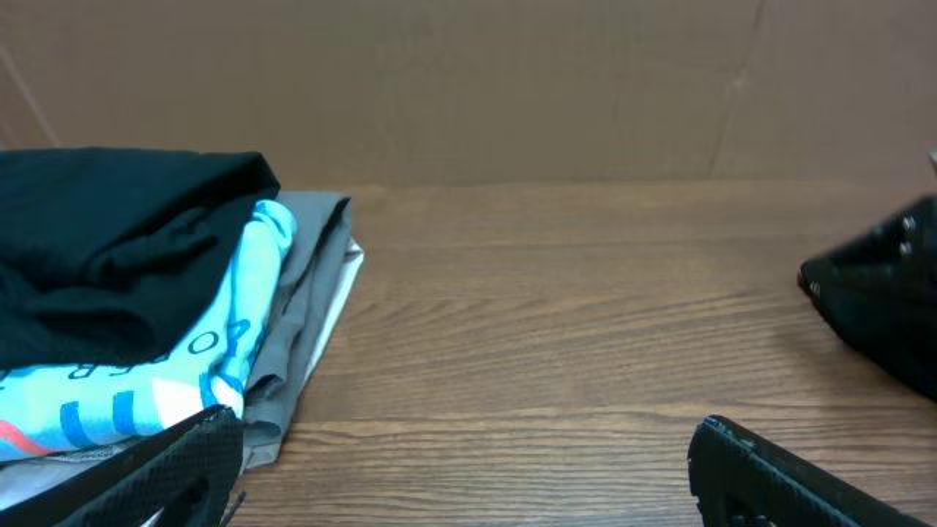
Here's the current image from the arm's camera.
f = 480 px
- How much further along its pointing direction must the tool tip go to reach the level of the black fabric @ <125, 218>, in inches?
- about 7.2 inches
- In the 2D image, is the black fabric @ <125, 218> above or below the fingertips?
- above
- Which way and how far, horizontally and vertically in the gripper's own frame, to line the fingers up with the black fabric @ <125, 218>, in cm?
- left by 19.7 centimetres, down by 2.3 centimetres
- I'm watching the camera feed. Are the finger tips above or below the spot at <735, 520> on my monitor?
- above
